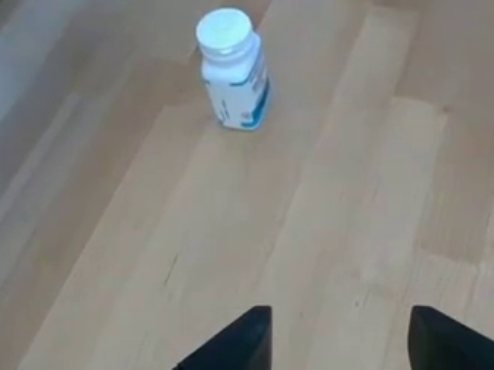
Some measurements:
Q1. How long is the white bottle located at (232, 67) in actual size? I need it in meters.
A1. 0.090 m

